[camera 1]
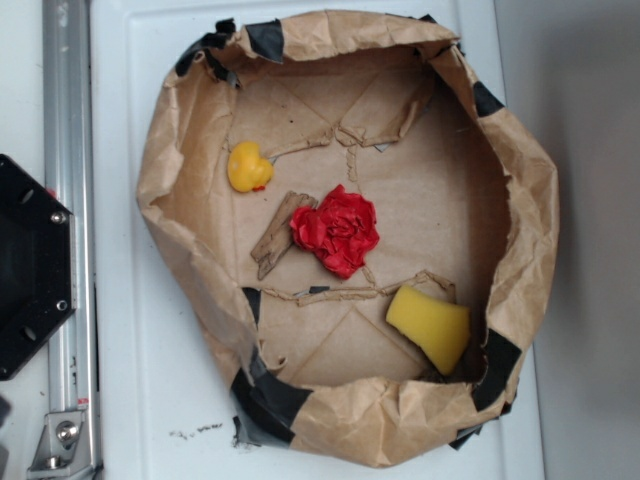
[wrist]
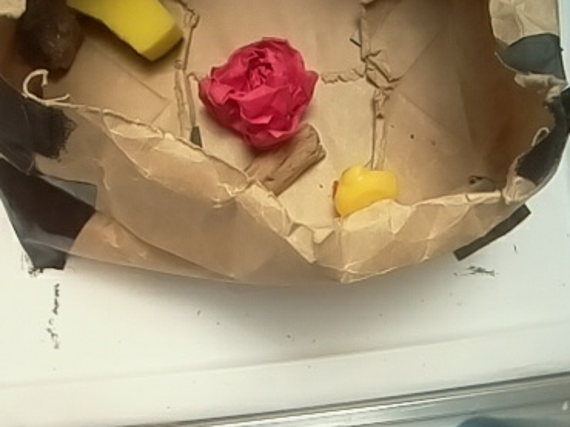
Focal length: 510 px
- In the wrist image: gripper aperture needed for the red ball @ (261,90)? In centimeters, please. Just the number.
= 5
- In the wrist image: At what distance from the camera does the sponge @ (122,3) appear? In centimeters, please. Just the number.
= 26
